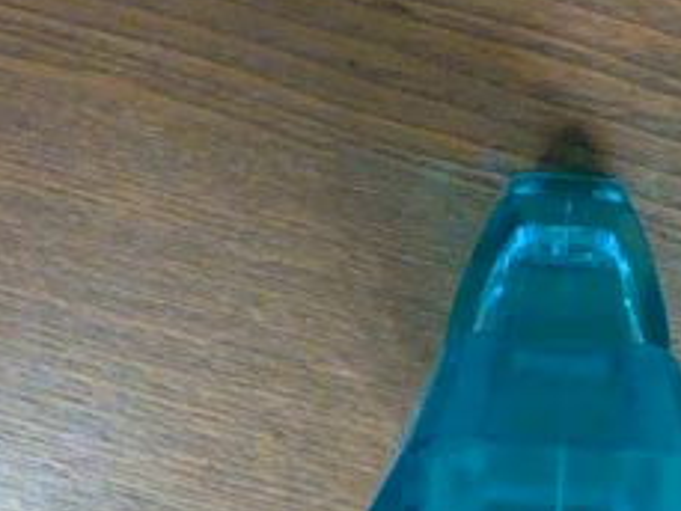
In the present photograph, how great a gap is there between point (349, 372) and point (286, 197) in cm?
3.8

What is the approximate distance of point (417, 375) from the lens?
19.8cm

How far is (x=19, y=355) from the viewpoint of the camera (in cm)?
21.7

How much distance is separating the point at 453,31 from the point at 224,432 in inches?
3.76

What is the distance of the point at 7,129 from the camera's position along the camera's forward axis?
0.674ft

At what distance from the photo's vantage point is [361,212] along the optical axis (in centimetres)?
19.3

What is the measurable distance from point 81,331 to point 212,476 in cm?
4.0

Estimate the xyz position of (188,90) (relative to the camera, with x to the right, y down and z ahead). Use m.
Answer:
(-0.028, -0.031, 0.195)

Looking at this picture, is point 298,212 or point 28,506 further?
point 28,506

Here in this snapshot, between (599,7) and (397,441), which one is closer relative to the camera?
(599,7)

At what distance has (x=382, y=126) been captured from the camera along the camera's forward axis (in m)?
0.19

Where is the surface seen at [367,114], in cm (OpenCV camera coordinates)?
(0.6, -2.7, 18.8)

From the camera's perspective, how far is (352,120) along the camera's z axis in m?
0.19

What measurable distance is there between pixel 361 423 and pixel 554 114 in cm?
7.5

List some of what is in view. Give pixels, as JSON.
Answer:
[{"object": "clear teal bottle", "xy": [551, 429]}]

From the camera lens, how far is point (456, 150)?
186 mm

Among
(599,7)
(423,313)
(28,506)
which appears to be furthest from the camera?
(28,506)

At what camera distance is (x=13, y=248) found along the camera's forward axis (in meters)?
0.21
